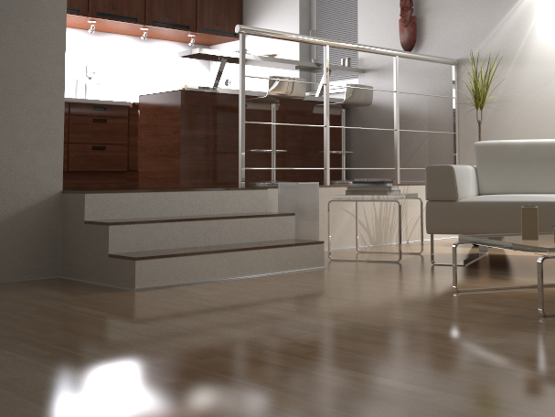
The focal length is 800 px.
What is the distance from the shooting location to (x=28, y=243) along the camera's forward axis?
4286mm

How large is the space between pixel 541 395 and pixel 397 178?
14.1 feet

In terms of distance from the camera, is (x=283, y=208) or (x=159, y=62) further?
(x=159, y=62)

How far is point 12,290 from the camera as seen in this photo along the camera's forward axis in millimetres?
3914

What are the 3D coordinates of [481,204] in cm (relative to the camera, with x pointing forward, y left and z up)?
(440, -113, 2)

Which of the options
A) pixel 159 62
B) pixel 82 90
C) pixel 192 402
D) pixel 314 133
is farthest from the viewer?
pixel 159 62

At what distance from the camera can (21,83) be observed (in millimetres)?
4212

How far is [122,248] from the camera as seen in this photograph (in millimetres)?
4063

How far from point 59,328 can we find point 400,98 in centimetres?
479

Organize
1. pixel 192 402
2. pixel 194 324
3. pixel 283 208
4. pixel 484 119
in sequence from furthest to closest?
1. pixel 484 119
2. pixel 283 208
3. pixel 194 324
4. pixel 192 402

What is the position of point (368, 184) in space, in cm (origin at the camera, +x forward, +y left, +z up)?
(499, -57, 15)

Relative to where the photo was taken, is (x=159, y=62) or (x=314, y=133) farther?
(x=159, y=62)

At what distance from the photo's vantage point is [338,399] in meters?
1.95

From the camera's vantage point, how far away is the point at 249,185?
19.8ft

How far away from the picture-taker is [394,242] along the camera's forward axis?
20.0ft

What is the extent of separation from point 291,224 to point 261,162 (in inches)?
86.4

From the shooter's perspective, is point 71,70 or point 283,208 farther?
point 71,70

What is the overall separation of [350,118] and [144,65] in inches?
101

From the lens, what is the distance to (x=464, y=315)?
3020 millimetres

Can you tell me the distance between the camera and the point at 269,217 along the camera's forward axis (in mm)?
4668

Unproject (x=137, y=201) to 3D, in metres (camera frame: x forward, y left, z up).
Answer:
(4.39, 0.74, 0.04)

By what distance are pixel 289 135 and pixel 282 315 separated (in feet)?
13.6

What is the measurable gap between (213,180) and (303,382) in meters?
4.56
